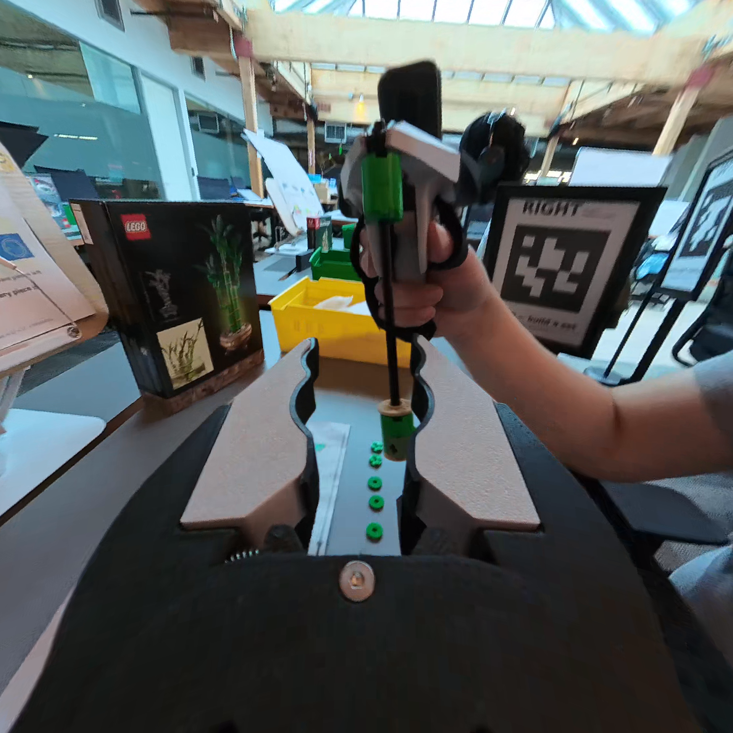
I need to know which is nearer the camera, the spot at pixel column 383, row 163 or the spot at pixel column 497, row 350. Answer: the spot at pixel column 383, row 163
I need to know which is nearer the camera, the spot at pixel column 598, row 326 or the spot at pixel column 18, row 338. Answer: the spot at pixel column 18, row 338
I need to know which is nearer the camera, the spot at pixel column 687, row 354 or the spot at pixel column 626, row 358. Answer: the spot at pixel column 687, row 354
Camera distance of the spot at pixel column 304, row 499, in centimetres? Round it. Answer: roughly 7 centimetres
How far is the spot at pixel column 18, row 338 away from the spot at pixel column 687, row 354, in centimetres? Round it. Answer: roughly 249 centimetres
